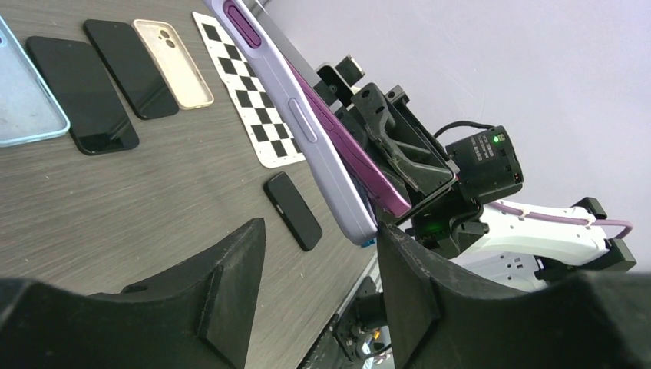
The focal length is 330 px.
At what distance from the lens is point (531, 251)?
1.346 ft

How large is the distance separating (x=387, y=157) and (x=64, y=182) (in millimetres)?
350

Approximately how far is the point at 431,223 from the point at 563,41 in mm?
586

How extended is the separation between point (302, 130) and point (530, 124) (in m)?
0.763

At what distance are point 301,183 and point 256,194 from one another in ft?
0.466

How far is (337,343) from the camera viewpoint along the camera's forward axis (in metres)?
0.585

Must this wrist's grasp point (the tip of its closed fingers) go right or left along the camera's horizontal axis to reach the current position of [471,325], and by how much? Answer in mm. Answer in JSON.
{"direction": "right", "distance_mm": 27}

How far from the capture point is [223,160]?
21.35 inches

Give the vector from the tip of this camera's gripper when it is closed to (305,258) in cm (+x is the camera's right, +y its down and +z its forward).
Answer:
(-3.3, 11.7, 46.4)

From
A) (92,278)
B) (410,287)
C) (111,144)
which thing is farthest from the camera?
(111,144)

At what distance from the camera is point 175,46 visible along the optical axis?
55.2 centimetres

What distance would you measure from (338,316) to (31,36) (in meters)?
0.595

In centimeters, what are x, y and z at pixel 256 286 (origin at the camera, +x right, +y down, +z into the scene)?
(-2.7, 4.0, 13.1)

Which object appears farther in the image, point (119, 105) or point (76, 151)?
point (119, 105)

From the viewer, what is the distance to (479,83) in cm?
74.3

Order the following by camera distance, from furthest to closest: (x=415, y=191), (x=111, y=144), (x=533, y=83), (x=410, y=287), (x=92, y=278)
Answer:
1. (x=533, y=83)
2. (x=111, y=144)
3. (x=92, y=278)
4. (x=415, y=191)
5. (x=410, y=287)

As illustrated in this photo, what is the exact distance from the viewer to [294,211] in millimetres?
624

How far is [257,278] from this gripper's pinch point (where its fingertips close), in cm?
3.6

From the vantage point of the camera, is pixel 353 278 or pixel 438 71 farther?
pixel 438 71

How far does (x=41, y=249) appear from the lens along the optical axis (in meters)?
0.307

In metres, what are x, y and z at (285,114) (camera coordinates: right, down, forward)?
(-0.015, -0.027, 0.125)

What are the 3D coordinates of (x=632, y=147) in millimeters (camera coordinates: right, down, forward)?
(622, -77, 664)

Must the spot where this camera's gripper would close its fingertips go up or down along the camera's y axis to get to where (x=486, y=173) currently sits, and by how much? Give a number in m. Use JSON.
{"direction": "up", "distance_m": 0.029}

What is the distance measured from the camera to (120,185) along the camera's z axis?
0.390 metres

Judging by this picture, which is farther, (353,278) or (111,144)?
(353,278)

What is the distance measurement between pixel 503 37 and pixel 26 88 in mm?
809

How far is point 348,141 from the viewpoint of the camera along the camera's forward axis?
134mm
